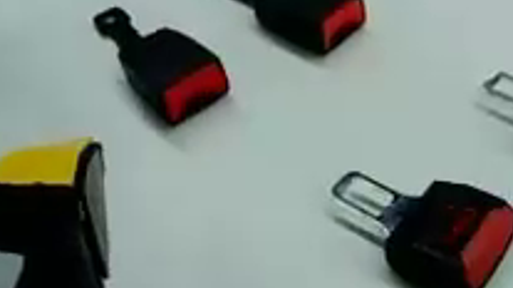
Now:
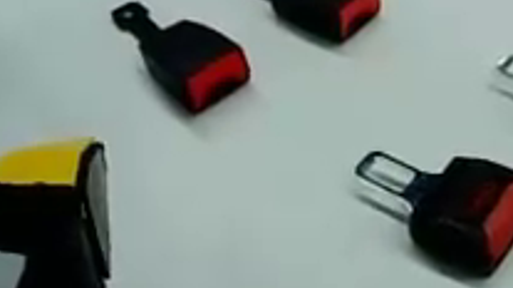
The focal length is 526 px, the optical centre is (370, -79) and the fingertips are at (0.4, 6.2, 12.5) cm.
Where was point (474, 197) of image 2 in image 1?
[453, 224]
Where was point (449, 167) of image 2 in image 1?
[429, 191]
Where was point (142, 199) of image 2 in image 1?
[118, 212]
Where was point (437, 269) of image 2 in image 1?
out of view
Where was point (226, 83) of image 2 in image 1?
[204, 95]
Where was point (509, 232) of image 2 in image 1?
[488, 262]
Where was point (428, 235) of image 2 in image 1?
[404, 261]
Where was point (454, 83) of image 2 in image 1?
[439, 99]
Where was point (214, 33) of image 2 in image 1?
[193, 43]
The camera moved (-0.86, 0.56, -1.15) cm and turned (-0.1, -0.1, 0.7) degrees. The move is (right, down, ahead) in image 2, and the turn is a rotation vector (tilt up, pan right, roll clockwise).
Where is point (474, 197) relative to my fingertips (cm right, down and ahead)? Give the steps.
Match in image 1: (453, 224)
Lens distortion: too large to triangulate
Estimated depth ≈ 21.1 cm
Right of the camera ≈ 4.7 cm
Down from the camera ≈ 12.5 cm
Offset = (right, down, depth) - fingertips = (4.7, 12.5, 21.1) - (0.4, 6.2, 12.5) = (4.3, 6.3, 8.6) cm
Between the fingers? no
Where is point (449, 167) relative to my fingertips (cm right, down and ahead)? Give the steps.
Match in image 1: (429, 191)
Lens distortion: too large to triangulate
Estimated depth ≈ 23.4 cm
Right of the camera ≈ 3.9 cm
Down from the camera ≈ 12.0 cm
Offset = (right, down, depth) - fingertips = (3.9, 12.0, 23.4) - (0.4, 6.2, 12.5) = (3.5, 5.8, 10.9) cm
Between the fingers? no
